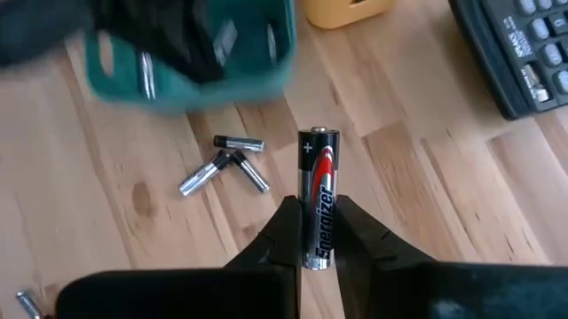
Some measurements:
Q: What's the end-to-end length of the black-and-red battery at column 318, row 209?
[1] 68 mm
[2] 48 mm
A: [2]
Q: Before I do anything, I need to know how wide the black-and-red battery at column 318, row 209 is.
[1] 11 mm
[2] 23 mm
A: [1]
